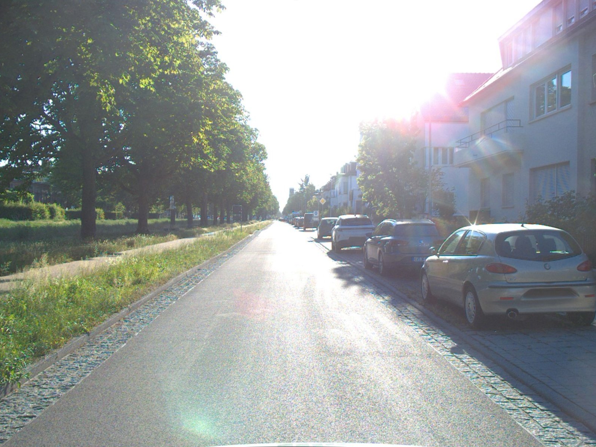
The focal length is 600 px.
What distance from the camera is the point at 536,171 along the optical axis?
2307 cm

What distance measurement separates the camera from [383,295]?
1193 centimetres

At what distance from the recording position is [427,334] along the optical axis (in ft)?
26.3

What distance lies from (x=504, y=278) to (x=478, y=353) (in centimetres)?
139

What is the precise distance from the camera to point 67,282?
9.95 m

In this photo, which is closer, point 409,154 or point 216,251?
point 216,251

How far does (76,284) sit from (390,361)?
603 cm

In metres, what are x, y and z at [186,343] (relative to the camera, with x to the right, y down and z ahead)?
(-1.30, 1.33, 6.98)

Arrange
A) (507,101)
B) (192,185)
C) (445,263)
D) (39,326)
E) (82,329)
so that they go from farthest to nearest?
1. (192,185)
2. (507,101)
3. (445,263)
4. (82,329)
5. (39,326)

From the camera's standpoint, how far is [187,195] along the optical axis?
56.0 m

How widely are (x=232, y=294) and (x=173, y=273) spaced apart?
119 inches

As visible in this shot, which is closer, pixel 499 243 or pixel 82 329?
pixel 82 329

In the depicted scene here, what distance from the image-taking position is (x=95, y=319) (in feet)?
26.7

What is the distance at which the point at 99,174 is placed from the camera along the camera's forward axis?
31.8m

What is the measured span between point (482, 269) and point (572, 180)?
44.0 feet

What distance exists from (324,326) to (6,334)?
13.1 feet

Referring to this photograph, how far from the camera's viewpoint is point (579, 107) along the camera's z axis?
769 inches

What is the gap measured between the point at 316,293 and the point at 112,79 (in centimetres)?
677

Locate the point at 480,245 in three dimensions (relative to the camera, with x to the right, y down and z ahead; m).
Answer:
(2.55, 0.29, 8.44)

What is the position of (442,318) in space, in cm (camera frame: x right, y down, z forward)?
(218, 136, 907)

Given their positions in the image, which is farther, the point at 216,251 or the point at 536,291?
the point at 216,251

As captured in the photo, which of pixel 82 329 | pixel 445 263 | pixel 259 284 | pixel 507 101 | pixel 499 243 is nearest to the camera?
pixel 82 329

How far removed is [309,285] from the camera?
12.9 metres
